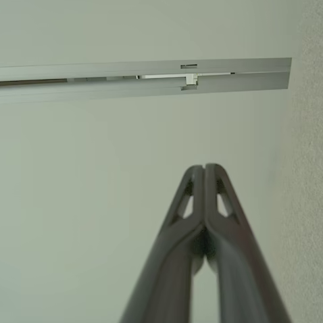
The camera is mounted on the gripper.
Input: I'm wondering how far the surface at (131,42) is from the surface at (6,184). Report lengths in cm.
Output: 48.6
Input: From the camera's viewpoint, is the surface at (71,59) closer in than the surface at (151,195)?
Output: Yes.
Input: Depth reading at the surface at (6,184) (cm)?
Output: 88.1
